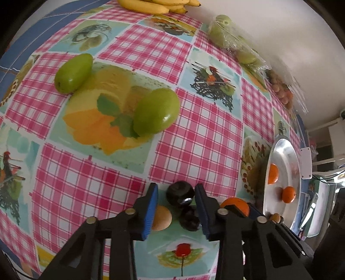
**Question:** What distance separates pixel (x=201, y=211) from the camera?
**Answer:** 9.2 cm

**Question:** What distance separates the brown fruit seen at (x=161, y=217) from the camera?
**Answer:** 11.1 cm

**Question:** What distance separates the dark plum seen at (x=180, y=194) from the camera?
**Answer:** 12.0 cm

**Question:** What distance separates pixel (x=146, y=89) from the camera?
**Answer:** 14.6 cm

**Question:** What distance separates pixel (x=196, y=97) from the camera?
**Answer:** 17.2 cm

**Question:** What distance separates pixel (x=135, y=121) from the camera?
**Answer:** 11.8 cm

